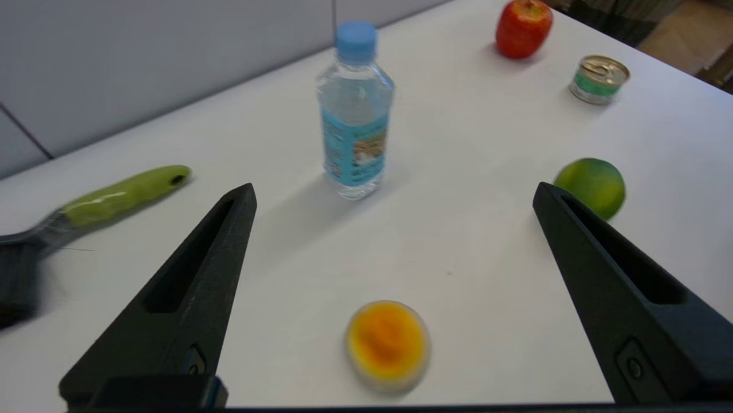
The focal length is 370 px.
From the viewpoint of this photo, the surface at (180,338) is 69 millimeters away.
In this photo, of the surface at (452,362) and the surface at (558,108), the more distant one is the surface at (558,108).
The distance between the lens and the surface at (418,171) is 433 millimeters.
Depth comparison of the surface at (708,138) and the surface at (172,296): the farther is the surface at (708,138).
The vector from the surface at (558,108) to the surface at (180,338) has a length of 561 millimeters.
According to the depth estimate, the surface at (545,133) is 482 millimeters from the camera.
